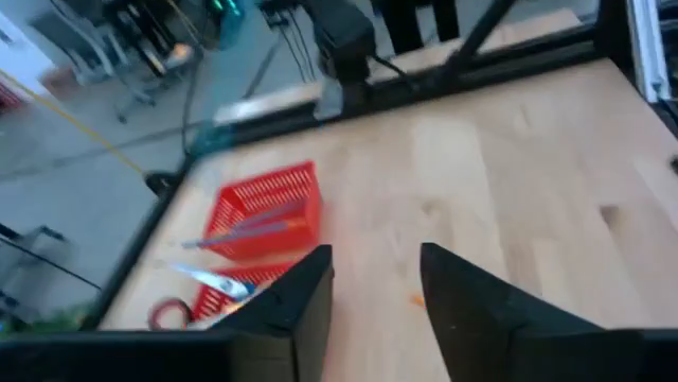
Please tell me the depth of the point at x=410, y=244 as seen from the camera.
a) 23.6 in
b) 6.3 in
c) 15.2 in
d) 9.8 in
c) 15.2 in
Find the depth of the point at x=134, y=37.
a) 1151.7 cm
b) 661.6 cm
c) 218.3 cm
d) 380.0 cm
d) 380.0 cm
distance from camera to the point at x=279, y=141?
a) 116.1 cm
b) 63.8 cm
b) 63.8 cm
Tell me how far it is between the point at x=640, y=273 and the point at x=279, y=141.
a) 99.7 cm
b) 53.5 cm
b) 53.5 cm
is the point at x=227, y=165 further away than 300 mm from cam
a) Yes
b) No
a) Yes
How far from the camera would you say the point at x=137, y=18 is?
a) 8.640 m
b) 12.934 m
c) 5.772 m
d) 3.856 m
d) 3.856 m
